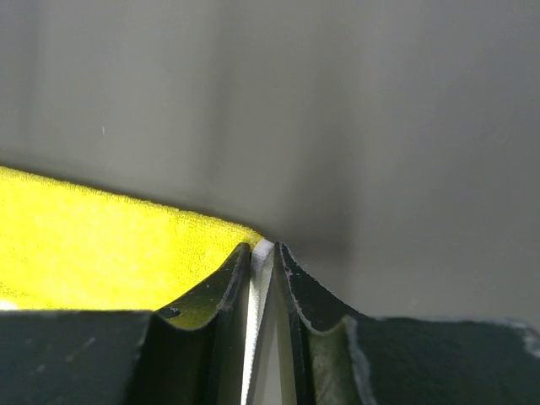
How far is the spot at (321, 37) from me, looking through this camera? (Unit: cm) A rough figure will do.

14 centimetres.

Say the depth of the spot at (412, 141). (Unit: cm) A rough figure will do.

13 centimetres.

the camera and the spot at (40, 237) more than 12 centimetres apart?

Yes.

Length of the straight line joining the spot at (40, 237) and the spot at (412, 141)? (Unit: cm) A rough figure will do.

19 centimetres.

